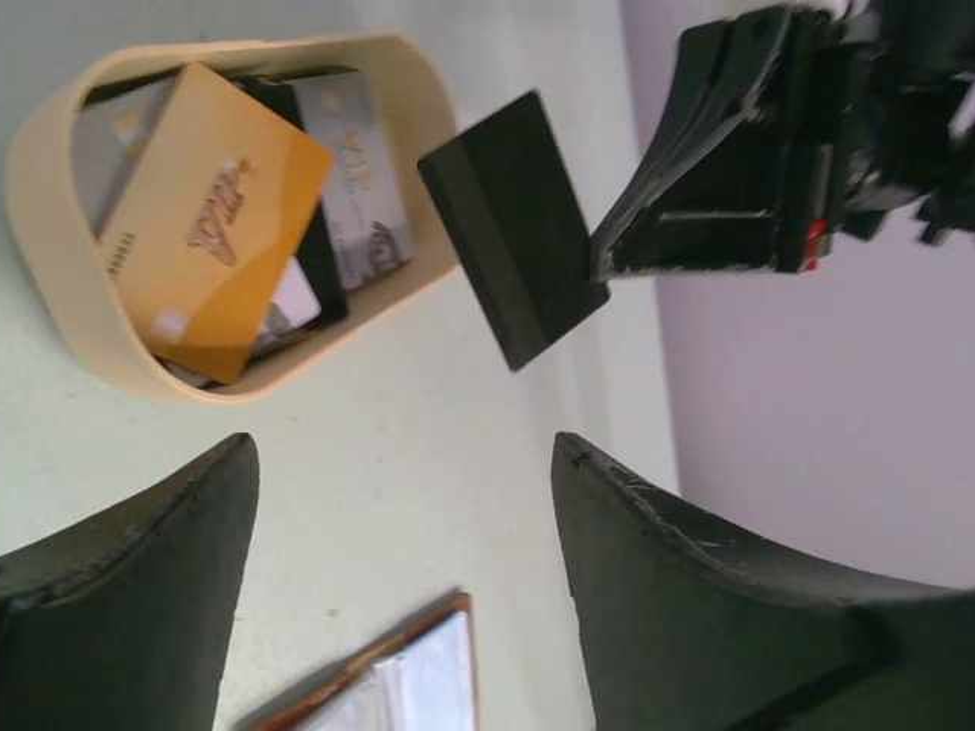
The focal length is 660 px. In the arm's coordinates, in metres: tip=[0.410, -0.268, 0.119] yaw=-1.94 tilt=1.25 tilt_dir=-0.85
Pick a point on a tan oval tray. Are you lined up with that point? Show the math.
Tan oval tray: at (418, 114)
Spot straight below the gripper: (139, 447)
Gap right in the picture ≈ 0.108 m
Gap up in the picture ≈ 0.149 m
Picture right, in the arm's axes = (cos(yaw), sin(yaw)) = (cos(-1.94), sin(-1.94)) = (-0.361, -0.933)
Picture up, in the arm's axes = (-sin(yaw), cos(yaw)) = (0.933, -0.361)
Move = gap right · picture right + gap up · picture up = 0.108 · (-0.361, -0.933) + 0.149 · (0.933, -0.361) = (0.100, -0.155) m
Goal = tip + move = (0.410, -0.268) + (0.100, -0.155) = (0.510, -0.423) m
Length of the move = √(0.100² + (-0.155)²) = 0.184 m
Lined up (within 0.02 m)? 0.184 ≥ 0.02, so no
